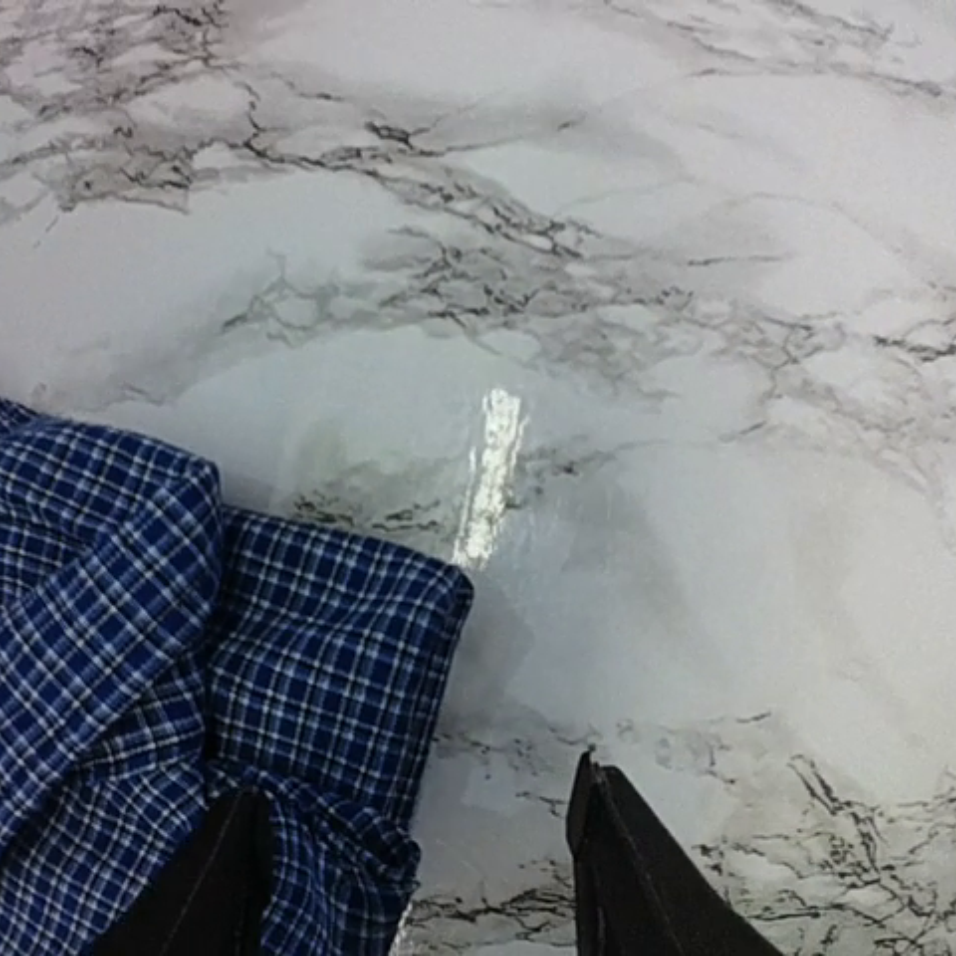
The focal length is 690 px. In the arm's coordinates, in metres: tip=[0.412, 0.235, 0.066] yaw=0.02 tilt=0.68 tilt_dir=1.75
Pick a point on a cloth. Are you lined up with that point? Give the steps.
Cloth: at (126, 648)
Going straight down, the gripper lands at: (424, 768)
Gap right in the picture ≈ -0.055 m
Gap up in the picture ≈ 0.024 m
Picture right, in the arm's axes = (cos(yaw), sin(yaw)) = (cos(0.02), sin(0.02)) = (1.000, 0.020)
Picture up, in the arm's axes = (-sin(yaw), cos(yaw)) = (-0.020, 1.000)
Move = gap right × picture right + gap up × picture up = -0.055 × (1.000, 0.020) + 0.024 × (-0.020, 1.000) = (-0.055, 0.023) m
Target = tip + move = (0.412, 0.235) + (-0.055, 0.023) = (0.357, 0.258) m
Length of the move = √((-0.055)² + 0.023²) = 0.060 m
Lined up (within 0.02 m)? 0.060 ≥ 0.02, so no
